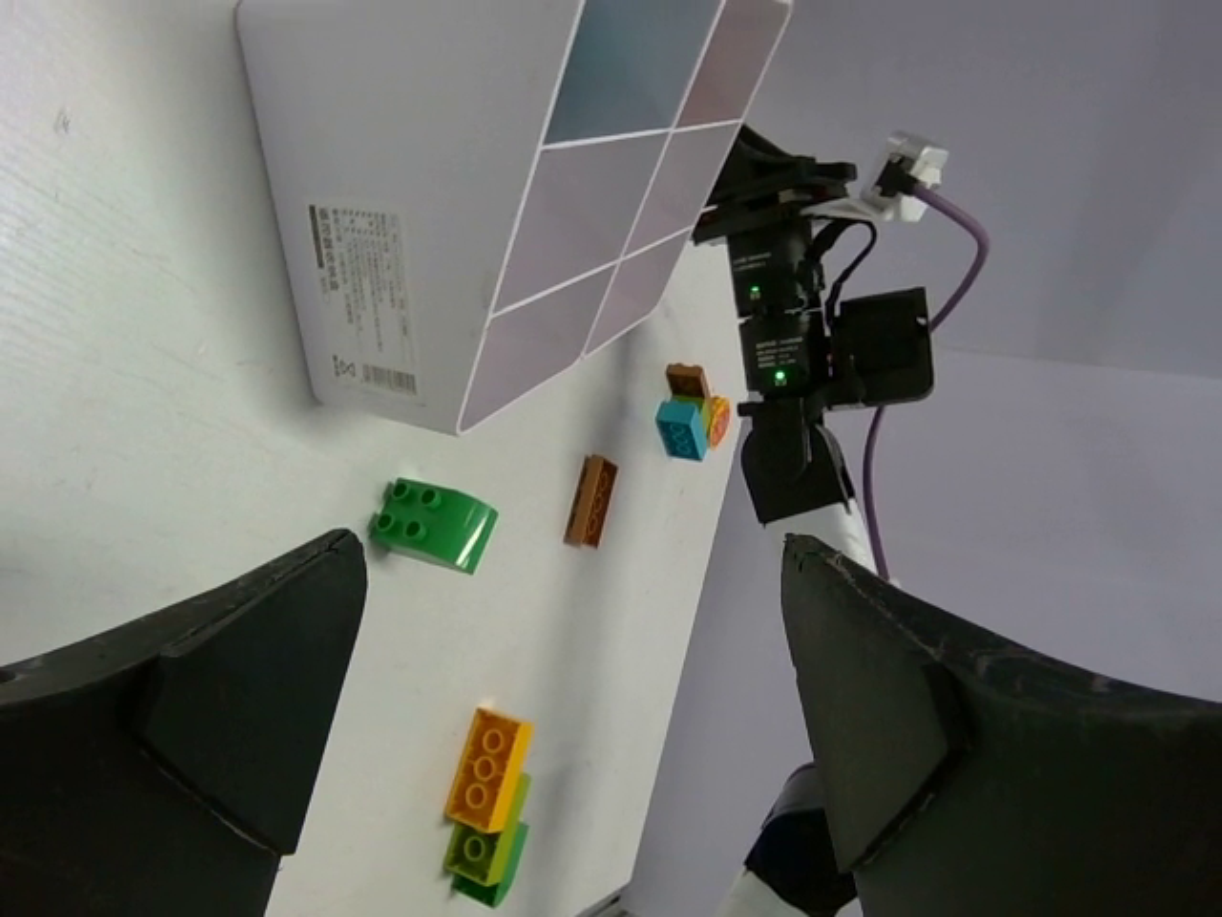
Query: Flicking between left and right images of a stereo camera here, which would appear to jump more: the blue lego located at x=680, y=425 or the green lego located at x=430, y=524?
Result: the green lego
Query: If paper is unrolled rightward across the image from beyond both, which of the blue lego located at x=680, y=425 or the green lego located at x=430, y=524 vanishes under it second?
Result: the blue lego
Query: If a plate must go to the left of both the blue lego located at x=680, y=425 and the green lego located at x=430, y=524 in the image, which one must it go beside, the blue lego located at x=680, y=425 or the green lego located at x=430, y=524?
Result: the green lego
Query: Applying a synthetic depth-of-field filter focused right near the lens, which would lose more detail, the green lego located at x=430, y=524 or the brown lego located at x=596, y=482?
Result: the brown lego
